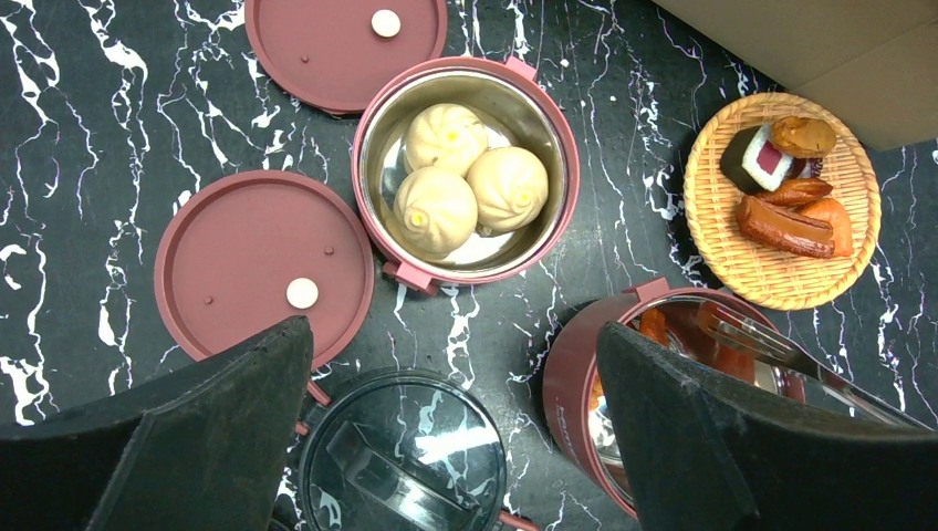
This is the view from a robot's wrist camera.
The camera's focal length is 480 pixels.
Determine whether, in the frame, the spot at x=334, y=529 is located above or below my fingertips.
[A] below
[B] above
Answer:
[A] below
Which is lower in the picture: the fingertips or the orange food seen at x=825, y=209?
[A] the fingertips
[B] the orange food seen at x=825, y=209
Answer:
[A] the fingertips
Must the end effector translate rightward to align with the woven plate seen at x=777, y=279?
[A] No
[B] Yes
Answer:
[B] Yes
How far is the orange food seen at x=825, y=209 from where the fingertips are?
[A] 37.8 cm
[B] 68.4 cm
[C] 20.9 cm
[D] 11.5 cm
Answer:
[A] 37.8 cm
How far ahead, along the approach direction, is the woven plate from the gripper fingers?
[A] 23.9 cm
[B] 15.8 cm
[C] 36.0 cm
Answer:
[B] 15.8 cm
